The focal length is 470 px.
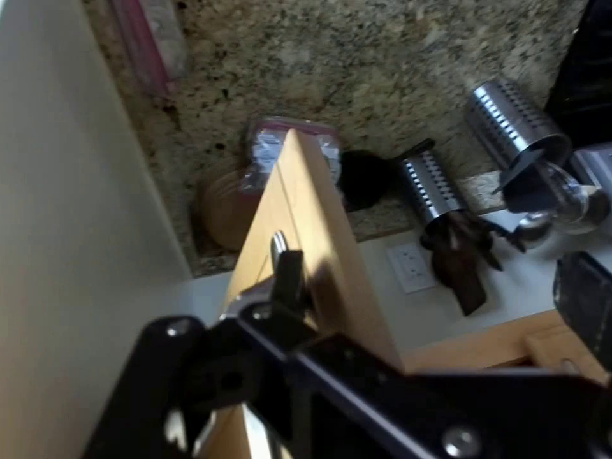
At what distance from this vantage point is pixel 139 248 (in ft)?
1.886

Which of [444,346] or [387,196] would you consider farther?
[387,196]

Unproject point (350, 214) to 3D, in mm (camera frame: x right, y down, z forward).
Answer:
(93, -31, 968)

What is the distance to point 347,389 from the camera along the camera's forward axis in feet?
0.270

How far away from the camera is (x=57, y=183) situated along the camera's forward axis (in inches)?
14.35

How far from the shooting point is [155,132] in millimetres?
689

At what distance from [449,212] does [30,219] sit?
2.254ft

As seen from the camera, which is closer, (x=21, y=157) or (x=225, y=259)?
(x=21, y=157)

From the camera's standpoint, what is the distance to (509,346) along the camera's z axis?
0.473 meters

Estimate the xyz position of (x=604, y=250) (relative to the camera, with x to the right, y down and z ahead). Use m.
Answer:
(0.601, 0.043, 0.896)

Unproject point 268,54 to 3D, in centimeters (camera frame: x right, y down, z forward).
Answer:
(-5.5, -26.1, 70.4)

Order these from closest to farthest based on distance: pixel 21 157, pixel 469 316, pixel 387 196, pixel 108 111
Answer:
pixel 21 157 < pixel 108 111 < pixel 469 316 < pixel 387 196

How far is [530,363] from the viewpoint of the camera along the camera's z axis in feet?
1.530

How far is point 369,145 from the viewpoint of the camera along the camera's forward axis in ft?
2.900

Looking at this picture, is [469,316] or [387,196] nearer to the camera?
[469,316]

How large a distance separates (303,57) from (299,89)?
0.056m

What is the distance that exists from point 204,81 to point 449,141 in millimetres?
485

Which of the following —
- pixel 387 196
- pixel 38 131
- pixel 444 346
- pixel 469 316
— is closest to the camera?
pixel 38 131

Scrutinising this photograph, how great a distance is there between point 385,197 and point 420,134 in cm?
15.4

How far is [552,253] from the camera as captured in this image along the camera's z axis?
902 mm

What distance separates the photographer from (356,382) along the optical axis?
0.275 feet

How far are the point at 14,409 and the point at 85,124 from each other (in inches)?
11.29

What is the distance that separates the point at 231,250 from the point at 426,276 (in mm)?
386
